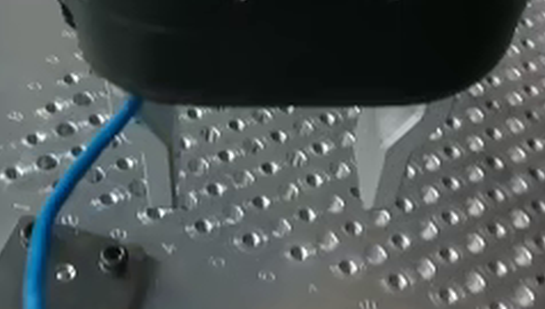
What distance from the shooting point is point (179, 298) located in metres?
0.26

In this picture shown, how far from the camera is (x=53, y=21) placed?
0.34m

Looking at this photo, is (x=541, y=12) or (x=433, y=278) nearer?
(x=433, y=278)

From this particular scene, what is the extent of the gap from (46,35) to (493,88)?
0.23 meters

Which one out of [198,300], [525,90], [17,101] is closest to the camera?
[198,300]

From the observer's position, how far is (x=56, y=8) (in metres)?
0.35

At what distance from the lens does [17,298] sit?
0.786ft

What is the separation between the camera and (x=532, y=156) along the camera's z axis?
345mm

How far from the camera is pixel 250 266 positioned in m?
0.27

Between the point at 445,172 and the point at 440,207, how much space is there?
0.02 meters

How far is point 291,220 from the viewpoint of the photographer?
0.29 meters

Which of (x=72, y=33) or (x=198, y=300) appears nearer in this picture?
(x=198, y=300)

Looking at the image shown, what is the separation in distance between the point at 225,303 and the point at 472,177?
13.8 cm

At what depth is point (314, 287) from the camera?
0.27 meters

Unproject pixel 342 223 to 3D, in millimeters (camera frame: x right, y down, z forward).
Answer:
(29, 29, 296)

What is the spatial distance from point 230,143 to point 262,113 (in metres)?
0.03

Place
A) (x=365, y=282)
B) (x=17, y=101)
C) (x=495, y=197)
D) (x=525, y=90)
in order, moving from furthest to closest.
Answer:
(x=525, y=90)
(x=495, y=197)
(x=17, y=101)
(x=365, y=282)

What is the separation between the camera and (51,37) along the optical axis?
0.34 metres

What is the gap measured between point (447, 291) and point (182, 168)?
119mm

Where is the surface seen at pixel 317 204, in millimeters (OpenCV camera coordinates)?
(19, 22, 300)

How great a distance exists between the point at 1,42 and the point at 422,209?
8.29 inches

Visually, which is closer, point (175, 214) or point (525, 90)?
point (175, 214)

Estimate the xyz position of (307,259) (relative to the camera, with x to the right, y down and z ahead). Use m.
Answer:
(0.014, 0.042, 0.281)
